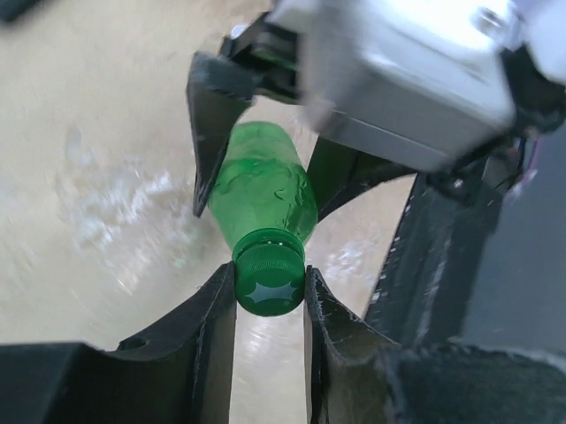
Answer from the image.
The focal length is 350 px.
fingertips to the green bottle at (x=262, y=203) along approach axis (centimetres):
3.6
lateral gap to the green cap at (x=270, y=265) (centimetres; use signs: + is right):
0.1
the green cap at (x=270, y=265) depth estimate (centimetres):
13.5
